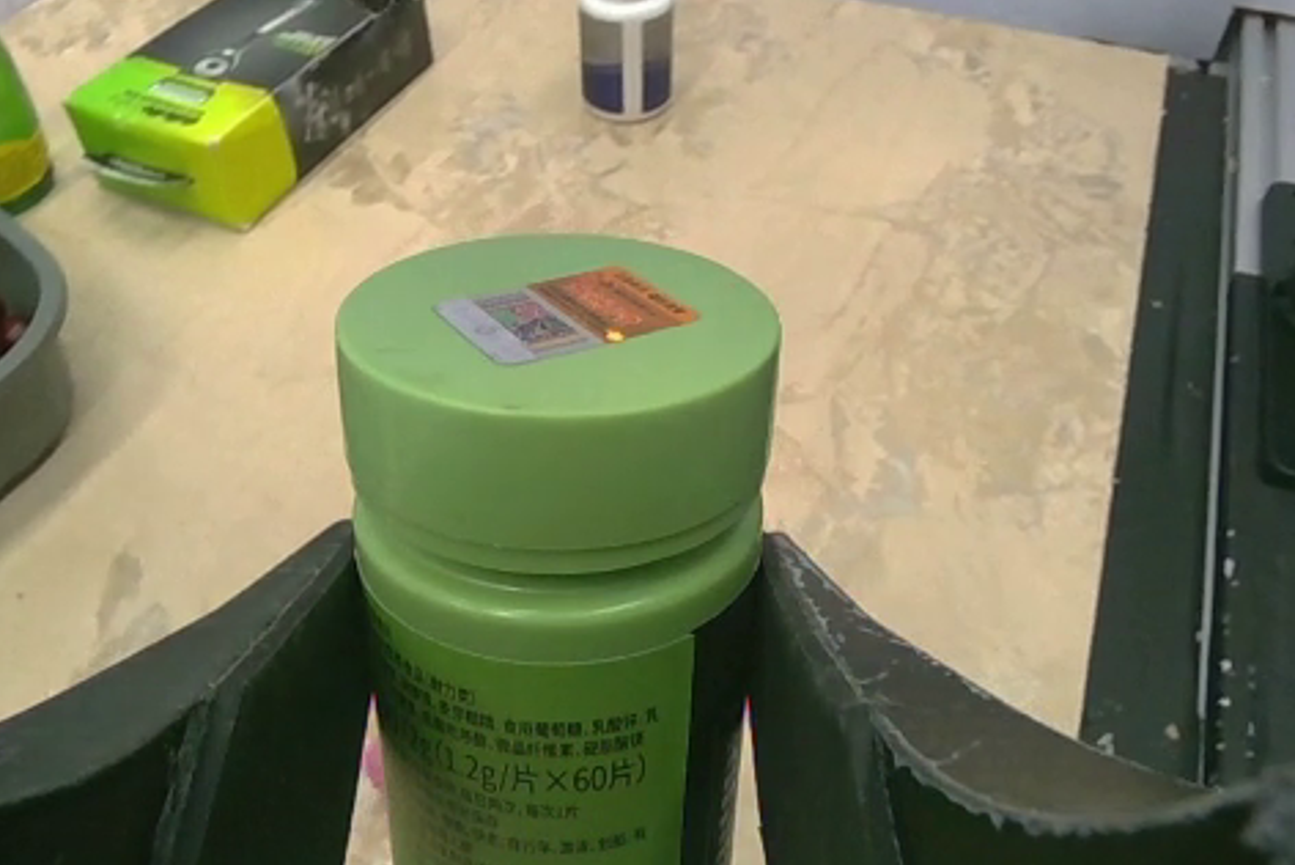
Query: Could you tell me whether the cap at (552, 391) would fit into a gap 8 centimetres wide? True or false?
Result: true
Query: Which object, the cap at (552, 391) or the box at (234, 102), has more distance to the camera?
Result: Farther: the box
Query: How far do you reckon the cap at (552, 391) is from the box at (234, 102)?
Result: My estimate is 19 inches.
